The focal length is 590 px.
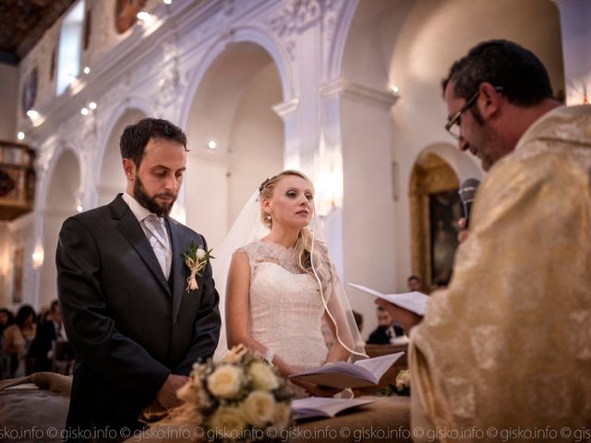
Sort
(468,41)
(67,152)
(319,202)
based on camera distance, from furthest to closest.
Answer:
1. (67,152)
2. (468,41)
3. (319,202)

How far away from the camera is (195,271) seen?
8.22 feet

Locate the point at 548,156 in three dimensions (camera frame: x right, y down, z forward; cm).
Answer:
(69, -18, 163)

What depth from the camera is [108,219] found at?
2.43 m

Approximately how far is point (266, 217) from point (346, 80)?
4.31 meters

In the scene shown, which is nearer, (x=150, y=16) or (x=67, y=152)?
(x=150, y=16)

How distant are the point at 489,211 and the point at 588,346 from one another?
17.8 inches

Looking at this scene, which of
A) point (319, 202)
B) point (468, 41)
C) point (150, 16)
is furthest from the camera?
point (150, 16)

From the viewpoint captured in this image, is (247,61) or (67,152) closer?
(247,61)

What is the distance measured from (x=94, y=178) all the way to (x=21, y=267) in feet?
21.0

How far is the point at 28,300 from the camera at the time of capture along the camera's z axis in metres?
16.7

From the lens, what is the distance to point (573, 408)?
1.61m

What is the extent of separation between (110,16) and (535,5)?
934 cm

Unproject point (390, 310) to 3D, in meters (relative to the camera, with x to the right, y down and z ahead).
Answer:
(0.31, 0.29, 1.92)

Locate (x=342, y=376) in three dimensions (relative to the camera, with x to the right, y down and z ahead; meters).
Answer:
(0.17, 0.58, 2.22)

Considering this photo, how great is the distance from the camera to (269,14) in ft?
28.8

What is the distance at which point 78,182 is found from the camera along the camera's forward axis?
54.3ft

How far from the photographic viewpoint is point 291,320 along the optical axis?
3.22m

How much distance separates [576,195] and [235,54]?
28.8ft

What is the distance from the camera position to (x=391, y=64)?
29.7ft

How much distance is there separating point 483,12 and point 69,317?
8415 mm

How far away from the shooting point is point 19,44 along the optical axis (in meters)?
18.9

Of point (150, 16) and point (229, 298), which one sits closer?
point (229, 298)
